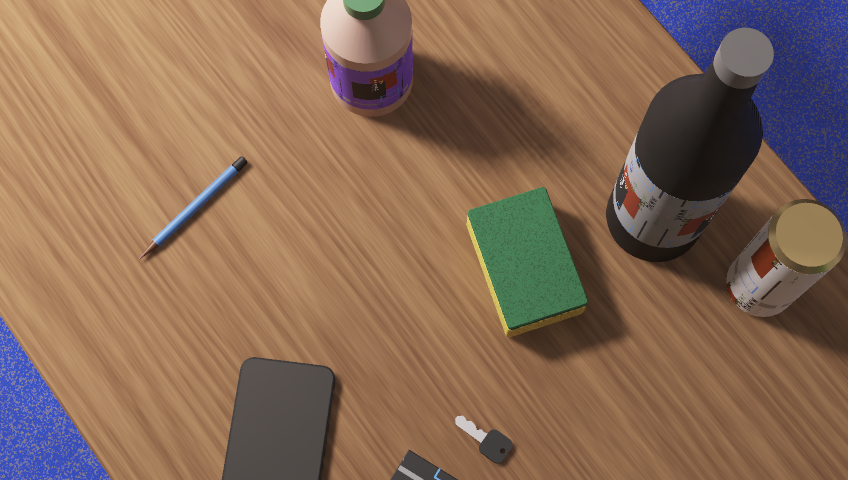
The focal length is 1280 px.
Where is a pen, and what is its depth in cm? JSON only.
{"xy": [196, 205], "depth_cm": 100.2}
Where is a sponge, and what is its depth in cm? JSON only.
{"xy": [526, 262], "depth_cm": 96.2}
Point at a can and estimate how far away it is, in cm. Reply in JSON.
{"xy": [786, 257], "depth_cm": 85.9}
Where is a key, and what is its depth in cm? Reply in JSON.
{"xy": [487, 440], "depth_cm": 95.3}
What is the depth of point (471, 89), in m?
1.04
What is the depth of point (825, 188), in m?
1.75
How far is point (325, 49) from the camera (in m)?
0.96
